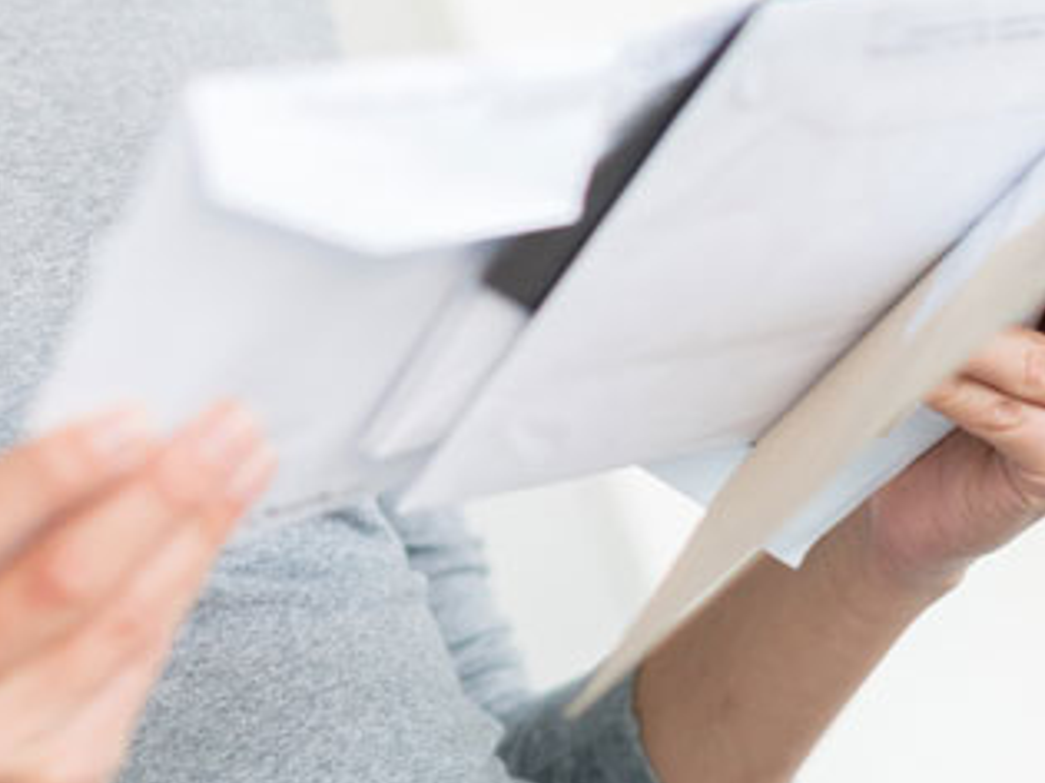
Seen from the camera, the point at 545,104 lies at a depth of 87 centimetres.
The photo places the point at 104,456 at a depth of 86 centimetres.
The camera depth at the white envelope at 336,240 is 85 centimetres.
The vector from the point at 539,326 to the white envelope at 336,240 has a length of 13 centimetres.
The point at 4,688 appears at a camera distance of 90 centimetres.
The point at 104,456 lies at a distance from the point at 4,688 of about 8 centimetres.
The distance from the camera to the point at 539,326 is 96 centimetres.
